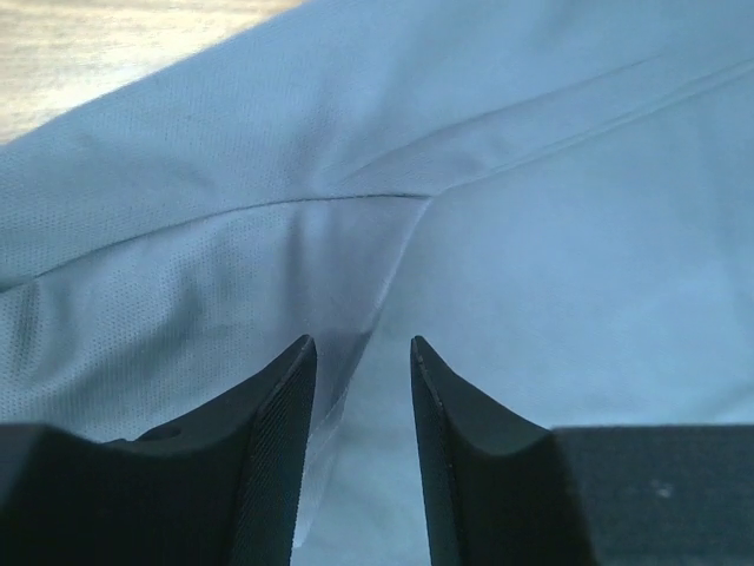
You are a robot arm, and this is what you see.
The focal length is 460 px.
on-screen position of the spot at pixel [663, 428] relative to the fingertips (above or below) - below
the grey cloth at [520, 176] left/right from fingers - 0.063 meters to the right
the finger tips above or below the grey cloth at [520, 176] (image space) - below
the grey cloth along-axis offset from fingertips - 0.073 meters
